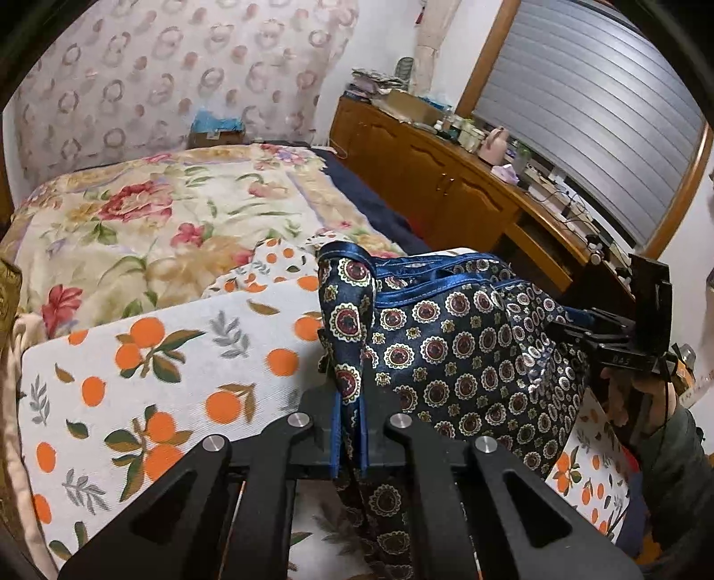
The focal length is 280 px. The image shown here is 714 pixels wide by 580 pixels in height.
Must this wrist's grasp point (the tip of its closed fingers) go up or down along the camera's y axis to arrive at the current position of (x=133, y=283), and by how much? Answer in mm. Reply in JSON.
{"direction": "up", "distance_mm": 69}

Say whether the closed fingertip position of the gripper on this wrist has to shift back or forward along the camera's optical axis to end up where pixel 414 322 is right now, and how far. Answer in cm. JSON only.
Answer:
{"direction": "forward", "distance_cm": 2.2}

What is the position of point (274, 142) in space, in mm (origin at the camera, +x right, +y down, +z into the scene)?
(-511, -1067, 1594)

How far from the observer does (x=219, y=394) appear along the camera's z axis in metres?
0.150

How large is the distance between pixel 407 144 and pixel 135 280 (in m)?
1.473

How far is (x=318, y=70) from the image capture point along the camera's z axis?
1372mm

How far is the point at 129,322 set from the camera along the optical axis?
0.152 m

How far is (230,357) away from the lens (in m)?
0.168

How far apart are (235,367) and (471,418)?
0.156 m

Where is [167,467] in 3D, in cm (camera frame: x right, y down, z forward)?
(-10.3, 9.4, 10.8)

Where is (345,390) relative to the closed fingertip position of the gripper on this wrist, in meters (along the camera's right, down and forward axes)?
(-0.001, -0.003, -0.038)

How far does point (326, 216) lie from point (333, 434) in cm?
82.4

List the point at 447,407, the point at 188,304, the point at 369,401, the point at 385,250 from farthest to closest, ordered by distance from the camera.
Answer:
the point at 385,250
the point at 188,304
the point at 447,407
the point at 369,401

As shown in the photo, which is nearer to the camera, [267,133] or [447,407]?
[447,407]

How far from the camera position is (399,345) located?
14.5 cm

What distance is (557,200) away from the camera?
1.083 metres

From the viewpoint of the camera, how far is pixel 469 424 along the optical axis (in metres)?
0.151

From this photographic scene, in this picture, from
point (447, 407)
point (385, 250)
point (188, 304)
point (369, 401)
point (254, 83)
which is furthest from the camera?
point (254, 83)

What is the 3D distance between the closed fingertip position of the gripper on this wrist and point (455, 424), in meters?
0.079

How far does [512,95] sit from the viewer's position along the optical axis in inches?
43.46

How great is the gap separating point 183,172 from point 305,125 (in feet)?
4.039

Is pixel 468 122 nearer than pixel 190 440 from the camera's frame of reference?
No

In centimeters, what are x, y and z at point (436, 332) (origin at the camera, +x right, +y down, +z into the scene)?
(5.0, 1.9, 15.4)

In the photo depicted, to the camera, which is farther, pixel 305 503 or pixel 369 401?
pixel 305 503

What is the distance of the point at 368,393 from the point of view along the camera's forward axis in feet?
0.300

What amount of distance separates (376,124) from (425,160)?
0.470m

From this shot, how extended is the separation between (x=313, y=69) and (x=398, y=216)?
1370 mm
